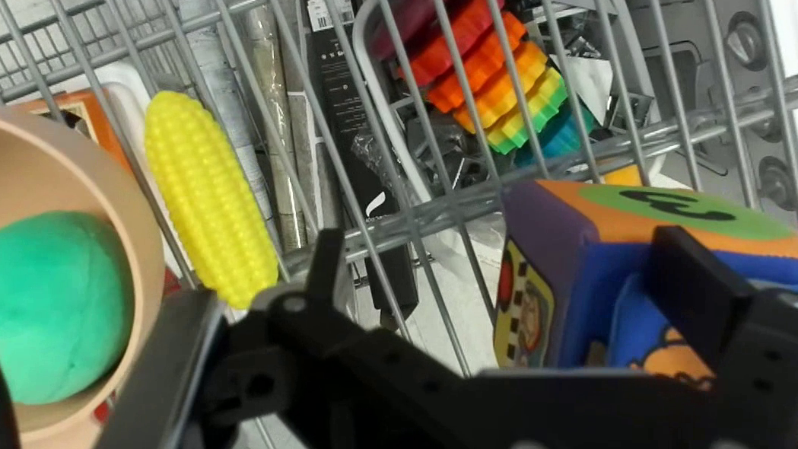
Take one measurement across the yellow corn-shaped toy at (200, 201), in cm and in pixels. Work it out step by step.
Real size ≈ 3.1 cm
Opposite edges: (169, 215), (247, 181)
Size in the image = sqrt((247 - 169)^2 + (215 - 181)^2) = 85 px
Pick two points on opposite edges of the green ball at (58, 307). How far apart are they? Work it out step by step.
Real size ≈ 6.2 cm
Opposite edges: (11, 224), (99, 378)
Size in the image = sqrt((99 - 11)^2 + (378 - 224)^2) = 177 px
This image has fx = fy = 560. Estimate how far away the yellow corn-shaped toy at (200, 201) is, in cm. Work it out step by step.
Depth = focal length * real size / size in the image = 560 * 3.1 / 85 = 20.4 cm
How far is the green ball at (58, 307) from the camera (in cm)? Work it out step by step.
Depth = focal length * real size / size in the image = 560 * 6.2 / 177 = 19.6 cm
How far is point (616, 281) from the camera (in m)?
0.164
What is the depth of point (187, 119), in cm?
20.7
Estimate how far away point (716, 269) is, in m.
0.132
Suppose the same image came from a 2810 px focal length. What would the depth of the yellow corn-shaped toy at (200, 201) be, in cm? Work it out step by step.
Depth = focal length * real size / size in the image = 2810 * 3.1 / 85 = 102.5 cm
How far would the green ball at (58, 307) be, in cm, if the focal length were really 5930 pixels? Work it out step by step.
Depth = focal length * real size / size in the image = 5930 * 6.2 / 177 = 207.7 cm
